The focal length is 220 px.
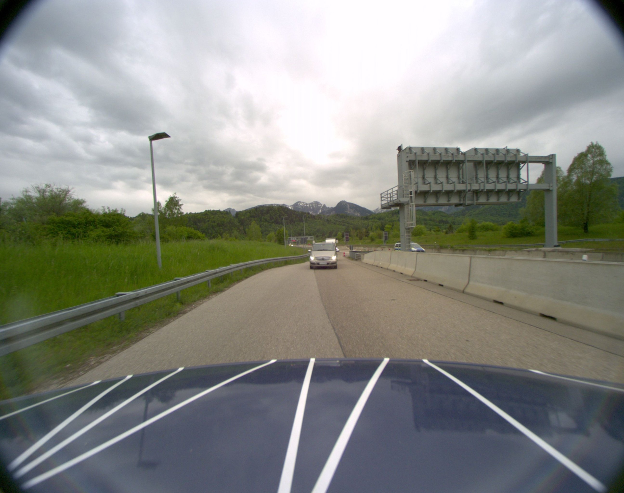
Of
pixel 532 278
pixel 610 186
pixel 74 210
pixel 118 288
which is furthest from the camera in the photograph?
pixel 610 186

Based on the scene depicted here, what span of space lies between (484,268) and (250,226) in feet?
242

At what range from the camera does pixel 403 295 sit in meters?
7.16

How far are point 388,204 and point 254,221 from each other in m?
63.0

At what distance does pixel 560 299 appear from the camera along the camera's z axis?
4.23 meters

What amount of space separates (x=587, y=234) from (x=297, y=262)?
1957 inches

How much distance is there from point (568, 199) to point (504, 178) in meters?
31.1

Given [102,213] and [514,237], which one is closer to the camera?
[102,213]

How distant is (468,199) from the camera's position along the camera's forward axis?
20.2 metres

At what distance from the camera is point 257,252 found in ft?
71.6

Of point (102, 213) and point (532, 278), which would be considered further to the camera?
point (102, 213)

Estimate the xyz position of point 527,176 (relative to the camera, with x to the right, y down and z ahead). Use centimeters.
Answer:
(1918, -652, 1960)

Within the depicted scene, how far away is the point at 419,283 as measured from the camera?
9208 mm

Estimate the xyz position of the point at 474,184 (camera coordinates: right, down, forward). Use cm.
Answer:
(1437, -578, 1957)

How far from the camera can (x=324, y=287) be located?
8.89 meters

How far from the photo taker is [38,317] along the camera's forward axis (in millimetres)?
4520

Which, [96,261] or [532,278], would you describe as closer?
[532,278]

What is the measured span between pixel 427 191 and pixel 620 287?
52.8 feet

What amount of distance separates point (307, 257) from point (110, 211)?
19.1 meters

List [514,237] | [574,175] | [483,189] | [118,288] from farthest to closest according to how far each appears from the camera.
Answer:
1. [514,237]
2. [574,175]
3. [483,189]
4. [118,288]

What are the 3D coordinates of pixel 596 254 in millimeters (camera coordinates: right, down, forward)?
(21995, 445, 17010)

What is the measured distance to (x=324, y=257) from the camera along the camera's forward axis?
47.8 ft

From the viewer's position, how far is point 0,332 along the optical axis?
3759mm
